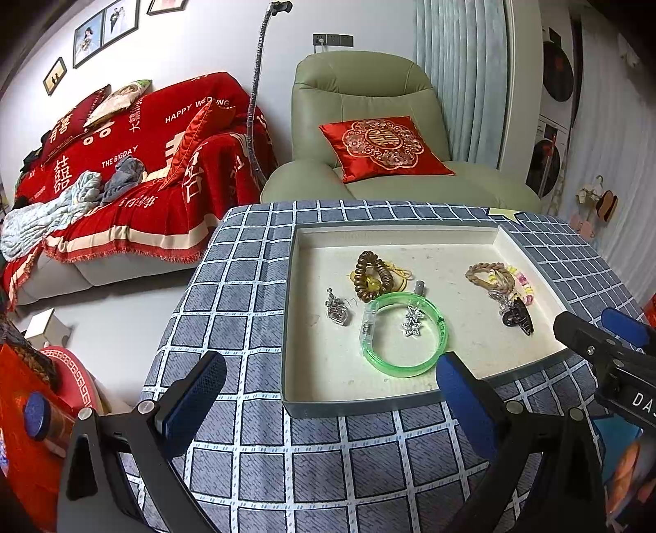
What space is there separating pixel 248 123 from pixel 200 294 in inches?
25.48

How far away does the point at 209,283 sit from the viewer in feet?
0.857

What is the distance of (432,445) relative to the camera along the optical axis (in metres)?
0.139

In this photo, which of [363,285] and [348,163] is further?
[348,163]

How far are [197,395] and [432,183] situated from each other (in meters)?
0.835

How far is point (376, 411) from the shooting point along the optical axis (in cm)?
15.7

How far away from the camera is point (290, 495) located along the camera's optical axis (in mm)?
118

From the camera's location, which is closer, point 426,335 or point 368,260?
point 426,335

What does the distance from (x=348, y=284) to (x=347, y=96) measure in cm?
110.2

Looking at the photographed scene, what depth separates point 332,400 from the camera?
0.170 meters

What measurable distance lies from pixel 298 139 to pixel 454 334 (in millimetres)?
1091

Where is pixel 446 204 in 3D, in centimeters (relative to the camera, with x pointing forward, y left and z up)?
(41.7, -21.3, 13.9)

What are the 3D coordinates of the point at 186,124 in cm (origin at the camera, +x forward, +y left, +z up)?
(100.6, 77.6, 83.9)

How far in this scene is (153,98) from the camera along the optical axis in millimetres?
884

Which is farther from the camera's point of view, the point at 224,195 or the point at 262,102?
the point at 262,102

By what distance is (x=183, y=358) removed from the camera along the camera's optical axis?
0.192 metres

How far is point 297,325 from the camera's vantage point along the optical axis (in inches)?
8.56

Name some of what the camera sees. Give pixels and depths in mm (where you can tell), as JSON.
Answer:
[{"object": "silver pendant", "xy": [338, 308], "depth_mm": 228}, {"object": "checked tablecloth", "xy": [230, 287], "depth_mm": 258}, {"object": "brown coil bracelet", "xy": [371, 277]}, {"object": "silver star clip", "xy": [412, 320], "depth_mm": 216}, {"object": "shallow cream-lined tray", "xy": [529, 263], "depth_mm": 246}]
